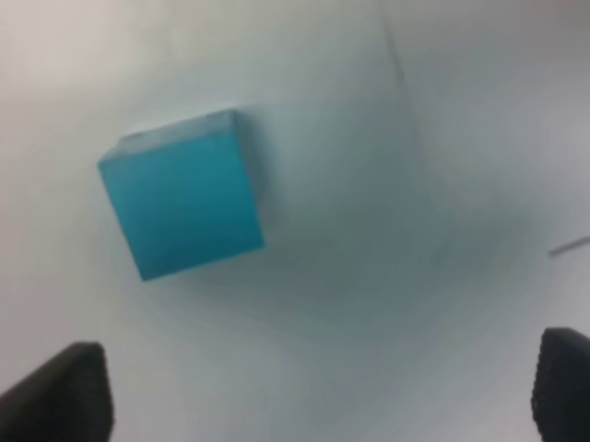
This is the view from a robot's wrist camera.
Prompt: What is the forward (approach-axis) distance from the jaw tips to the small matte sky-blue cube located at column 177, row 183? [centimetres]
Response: 5.7 centimetres

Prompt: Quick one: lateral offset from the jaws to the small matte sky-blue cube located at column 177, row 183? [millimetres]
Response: left by 35 millimetres

